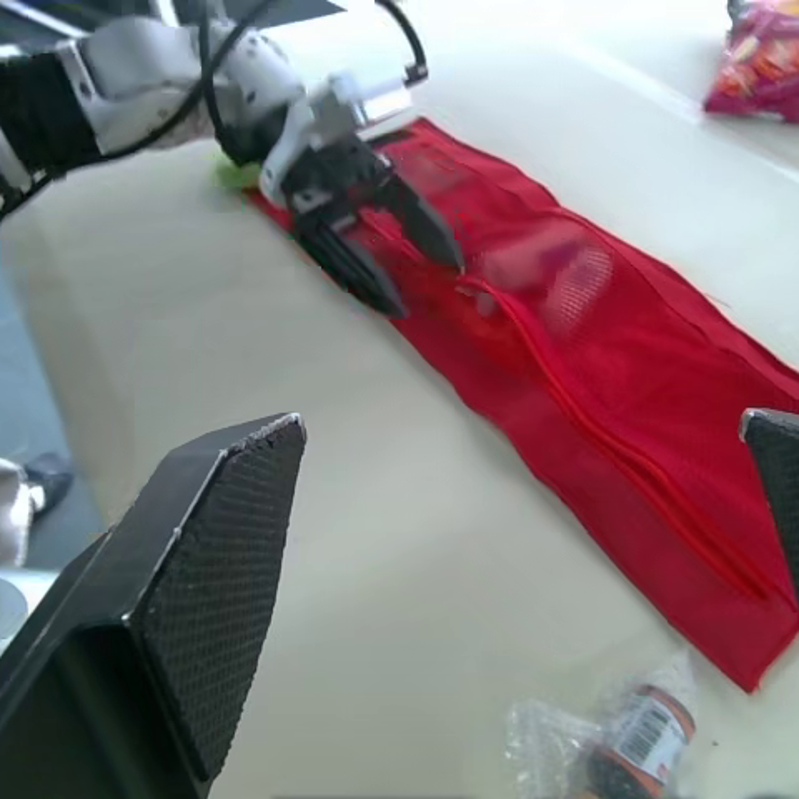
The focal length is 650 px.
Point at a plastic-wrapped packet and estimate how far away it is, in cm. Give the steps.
Position in the image: (623, 753)
Edges: (516, 774), (692, 718)
Apparent size = √((692 - 516)² + (774 - 718)²) = 185 px
Physical size ≈ 7.5 cm
Distance from the camera = focal length · physical size / apparent size = 650 · 7.5 / 185 = 26.4 cm
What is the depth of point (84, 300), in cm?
42.1
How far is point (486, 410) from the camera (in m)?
0.362
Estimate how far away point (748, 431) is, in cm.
10.3
